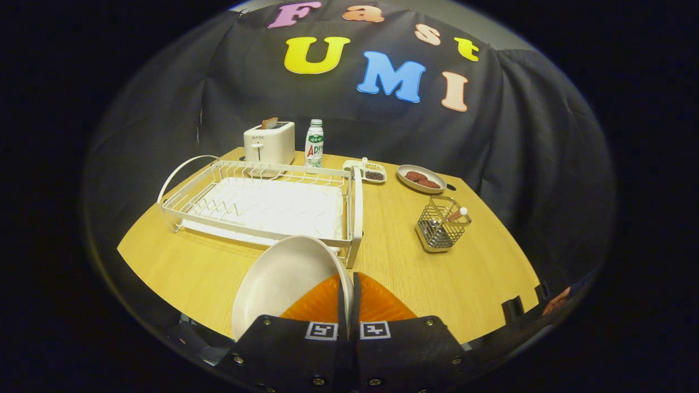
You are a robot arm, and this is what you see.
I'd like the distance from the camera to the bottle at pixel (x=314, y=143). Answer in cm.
50.8 centimeters

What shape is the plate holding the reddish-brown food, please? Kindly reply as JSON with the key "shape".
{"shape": "round"}

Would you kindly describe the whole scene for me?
A gripper with orange fingers holds a pale dish at the near edge of a light wooden table. On the table are a white dish rack, a toaster, a bottle, a small tray, a plate of reddish-brown food and a wire basket. Behind it hangs a dark curtain with colourful letters reading "Fast UMI".

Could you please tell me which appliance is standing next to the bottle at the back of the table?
A white toaster

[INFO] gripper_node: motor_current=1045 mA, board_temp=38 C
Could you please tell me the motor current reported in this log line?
1045 mA

